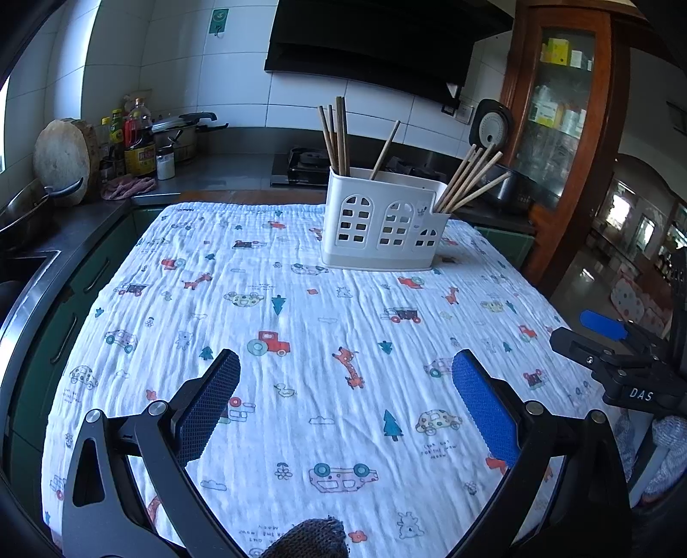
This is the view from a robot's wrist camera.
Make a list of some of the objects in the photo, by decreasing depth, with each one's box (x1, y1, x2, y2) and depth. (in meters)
gas stove: [271, 148, 329, 190]; 0.857 m
white seasoning jar: [156, 145, 175, 180]; 0.636 m
wooden chopstick: [456, 143, 495, 201]; 0.355 m

